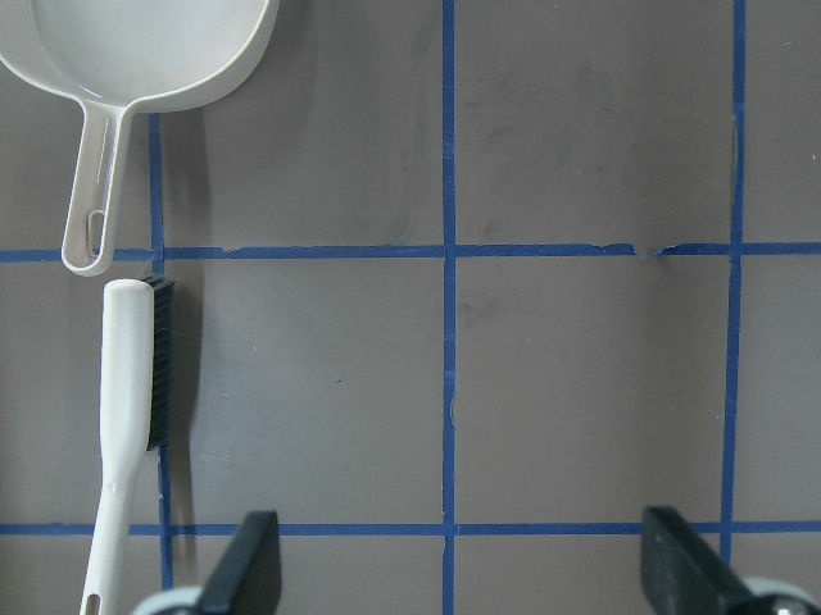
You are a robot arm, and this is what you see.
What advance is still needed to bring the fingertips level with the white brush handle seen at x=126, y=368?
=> around 29.0 centimeters
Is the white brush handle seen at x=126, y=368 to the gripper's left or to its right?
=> left
